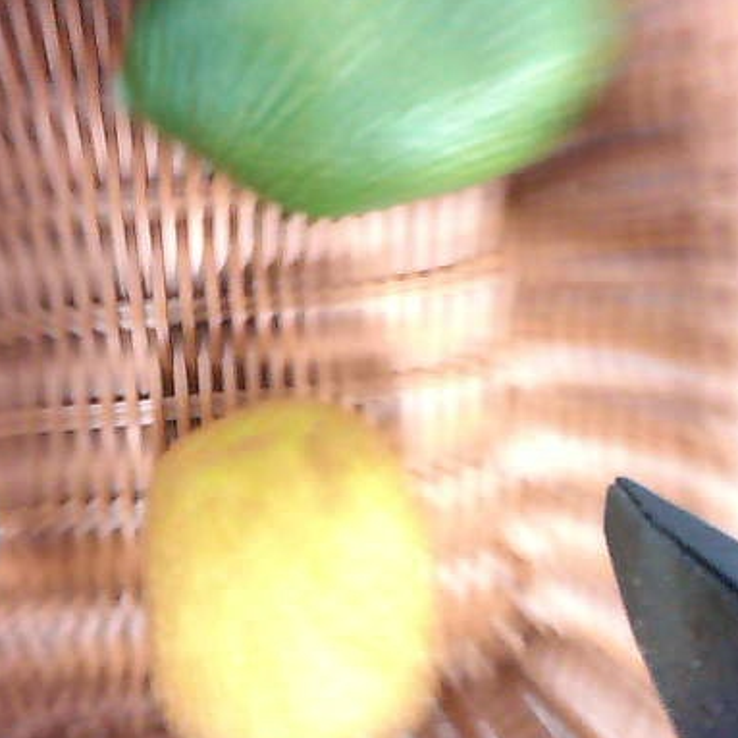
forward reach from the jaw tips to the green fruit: 6 cm
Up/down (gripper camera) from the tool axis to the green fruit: up
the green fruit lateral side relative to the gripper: right
